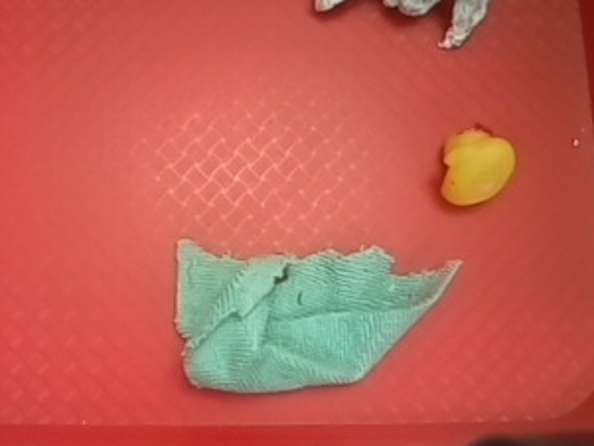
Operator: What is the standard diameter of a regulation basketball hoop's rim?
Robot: The rim of a regulation basketball hoop has an inner diameter of about 45 centimetres, or 18 inches.
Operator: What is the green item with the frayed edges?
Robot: A piece of cloth
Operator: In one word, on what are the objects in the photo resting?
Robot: Tray
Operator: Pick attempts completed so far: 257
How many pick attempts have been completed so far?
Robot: 257 pick attempts
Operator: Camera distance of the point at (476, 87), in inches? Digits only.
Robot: 12.5
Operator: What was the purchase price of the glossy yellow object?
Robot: The photo cannot tell
